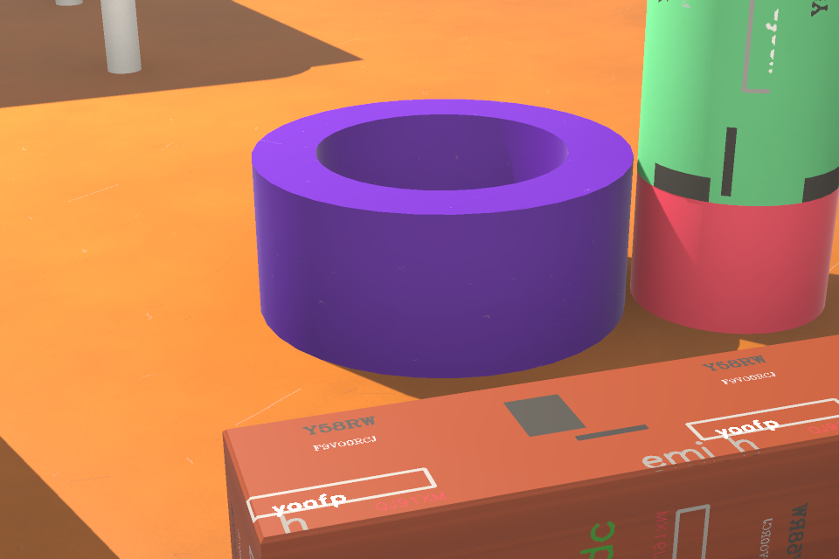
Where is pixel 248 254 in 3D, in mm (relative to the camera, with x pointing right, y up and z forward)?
(-58, 9, 440)

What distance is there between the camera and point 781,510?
25.1 cm

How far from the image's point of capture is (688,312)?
0.383 meters

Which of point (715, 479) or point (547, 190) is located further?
point (547, 190)

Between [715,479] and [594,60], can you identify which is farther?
[594,60]

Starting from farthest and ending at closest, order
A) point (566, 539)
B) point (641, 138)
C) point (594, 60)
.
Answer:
point (594, 60)
point (641, 138)
point (566, 539)

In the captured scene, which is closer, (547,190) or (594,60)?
(547,190)

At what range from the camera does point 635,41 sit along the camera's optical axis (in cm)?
73.3

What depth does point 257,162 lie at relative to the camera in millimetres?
378

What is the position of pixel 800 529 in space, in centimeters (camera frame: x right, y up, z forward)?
(7.5, -4.9, 25.5)

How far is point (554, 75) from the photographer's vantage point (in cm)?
66.3

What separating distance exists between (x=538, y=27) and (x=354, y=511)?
0.581 m

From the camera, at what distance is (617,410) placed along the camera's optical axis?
0.848 ft

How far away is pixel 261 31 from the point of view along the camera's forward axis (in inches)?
30.16

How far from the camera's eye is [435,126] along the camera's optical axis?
42.6 centimetres

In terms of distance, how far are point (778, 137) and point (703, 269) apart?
0.044 meters

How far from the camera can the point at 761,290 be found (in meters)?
0.375

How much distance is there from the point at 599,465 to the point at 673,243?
0.153 metres

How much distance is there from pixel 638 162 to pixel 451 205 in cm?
7.7

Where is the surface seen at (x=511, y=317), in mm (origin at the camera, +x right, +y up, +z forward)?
(25, -10, 352)

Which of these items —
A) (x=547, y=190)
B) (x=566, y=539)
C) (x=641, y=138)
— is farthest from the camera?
(x=641, y=138)

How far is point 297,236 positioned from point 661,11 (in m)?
0.120

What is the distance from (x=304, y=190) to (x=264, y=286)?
4.2 cm
